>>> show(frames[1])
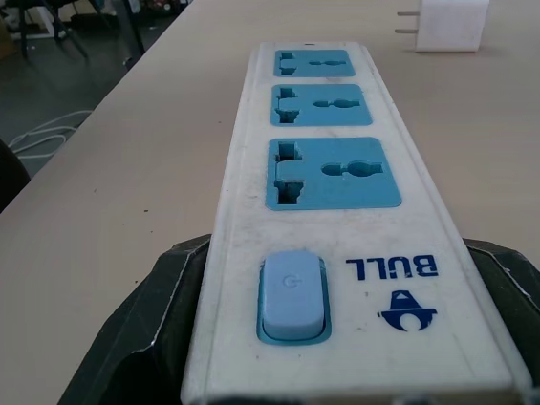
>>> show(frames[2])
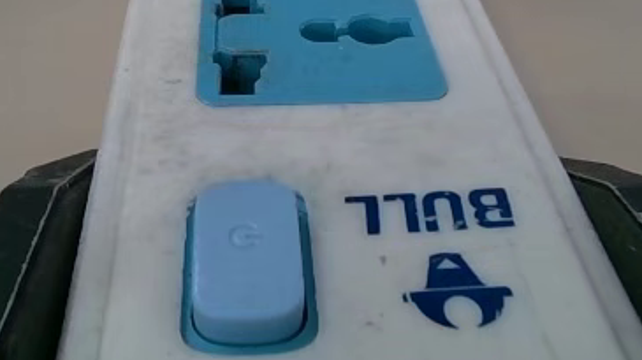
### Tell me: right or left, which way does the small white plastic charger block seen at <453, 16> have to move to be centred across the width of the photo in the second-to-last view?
left

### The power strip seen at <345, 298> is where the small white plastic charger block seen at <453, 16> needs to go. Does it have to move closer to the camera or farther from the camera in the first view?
closer

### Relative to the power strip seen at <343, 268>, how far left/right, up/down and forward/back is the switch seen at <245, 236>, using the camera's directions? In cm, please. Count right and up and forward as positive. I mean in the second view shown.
(-1.0, 0.3, 0.0)

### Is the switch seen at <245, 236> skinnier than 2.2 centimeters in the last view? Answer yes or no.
yes

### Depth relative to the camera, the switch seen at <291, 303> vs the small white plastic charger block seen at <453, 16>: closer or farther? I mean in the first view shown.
closer

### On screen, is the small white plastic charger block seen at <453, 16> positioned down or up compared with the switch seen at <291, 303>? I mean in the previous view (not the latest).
up

